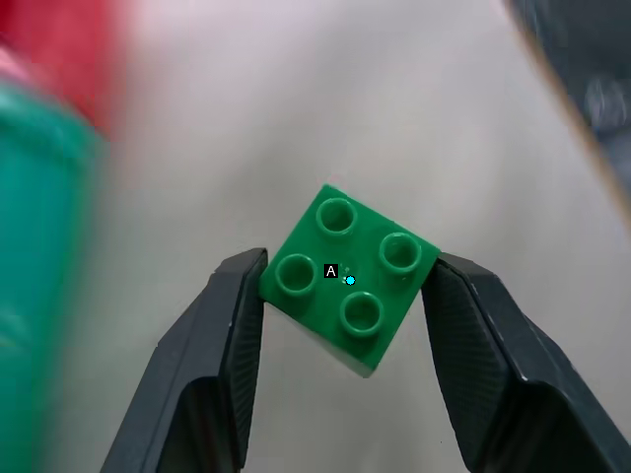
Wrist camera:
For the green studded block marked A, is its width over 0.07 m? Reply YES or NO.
NO
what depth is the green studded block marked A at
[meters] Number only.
0.087
